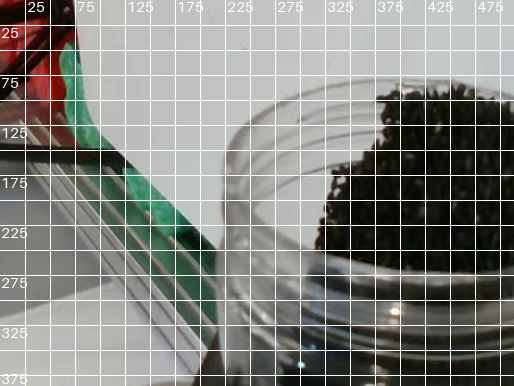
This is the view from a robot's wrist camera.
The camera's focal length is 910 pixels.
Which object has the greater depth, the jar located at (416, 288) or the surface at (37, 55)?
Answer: The surface at (37, 55)
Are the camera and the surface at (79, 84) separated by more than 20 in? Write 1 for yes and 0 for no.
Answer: 1
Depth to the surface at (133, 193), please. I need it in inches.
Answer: 35.9 in
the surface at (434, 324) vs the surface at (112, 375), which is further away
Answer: The surface at (112, 375)
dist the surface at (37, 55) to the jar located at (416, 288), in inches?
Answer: 31.5 in
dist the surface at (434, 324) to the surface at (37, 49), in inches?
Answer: 31.5 in
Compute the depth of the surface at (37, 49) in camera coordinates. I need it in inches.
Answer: 34.3 in
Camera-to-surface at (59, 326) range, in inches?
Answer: 35.0 in
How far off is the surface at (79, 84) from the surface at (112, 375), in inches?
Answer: 12.4 in
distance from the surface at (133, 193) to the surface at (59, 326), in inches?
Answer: 5.9 in
